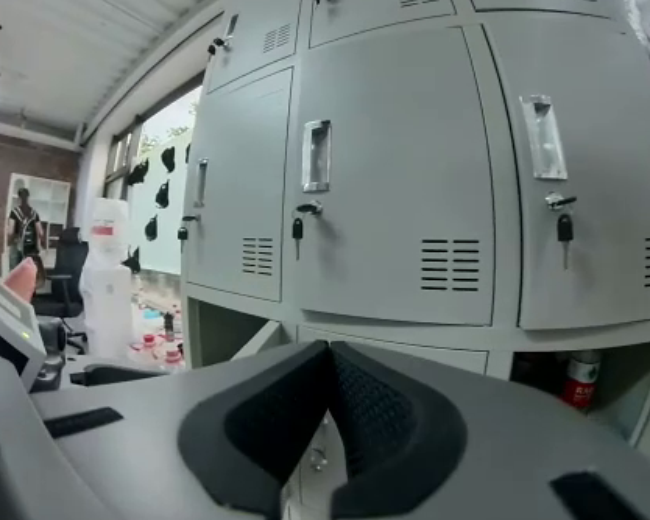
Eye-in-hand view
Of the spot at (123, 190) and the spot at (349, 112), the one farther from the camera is the spot at (123, 190).
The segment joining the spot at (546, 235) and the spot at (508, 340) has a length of 12.6 centimetres.
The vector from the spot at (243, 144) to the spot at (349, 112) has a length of 21.5 centimetres.
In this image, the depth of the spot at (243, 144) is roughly 39.2 centimetres.
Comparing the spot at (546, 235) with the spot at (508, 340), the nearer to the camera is the spot at (546, 235).
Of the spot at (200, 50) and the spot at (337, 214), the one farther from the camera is the spot at (200, 50).
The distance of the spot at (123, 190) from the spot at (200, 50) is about 189.3 centimetres.
